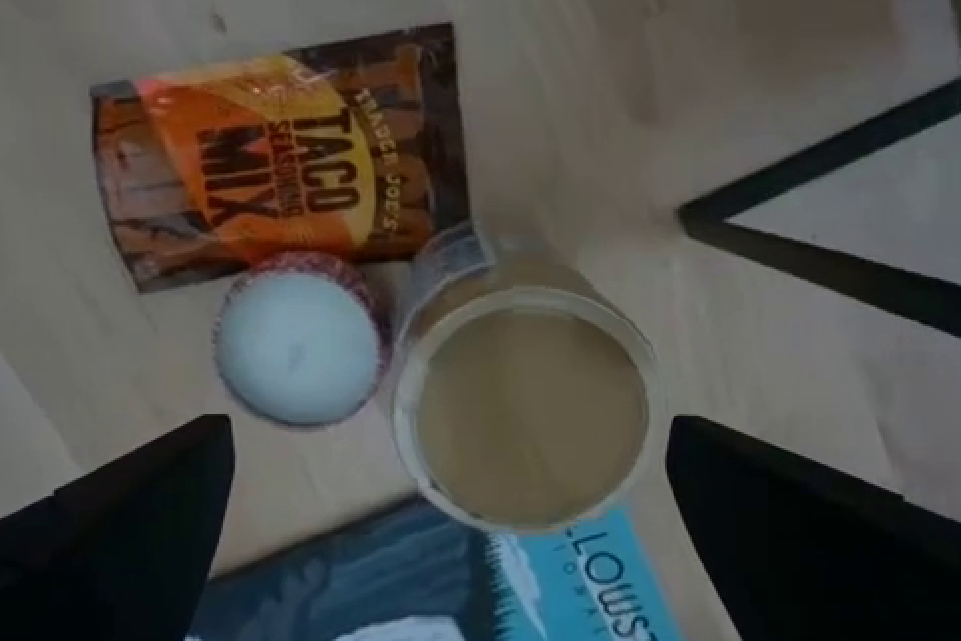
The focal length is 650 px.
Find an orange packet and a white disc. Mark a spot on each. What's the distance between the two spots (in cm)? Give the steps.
Orange packet: pixel (279, 148), depth ≈ 22.1 cm
White disc: pixel (297, 343), depth ≈ 21.9 cm
Offset across the image ≈ 6.7 cm
Depth offset = 22.1 − 21.9 = 0.2 cm
Distance = √(offset across the image² + depth offset²) = √(6.7² + 0.2²) = 6.7 cm
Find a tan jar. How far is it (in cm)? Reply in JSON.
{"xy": [524, 399], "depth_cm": 13.9}
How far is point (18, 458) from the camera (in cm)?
27.8
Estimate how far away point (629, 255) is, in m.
0.24
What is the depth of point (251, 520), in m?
0.28
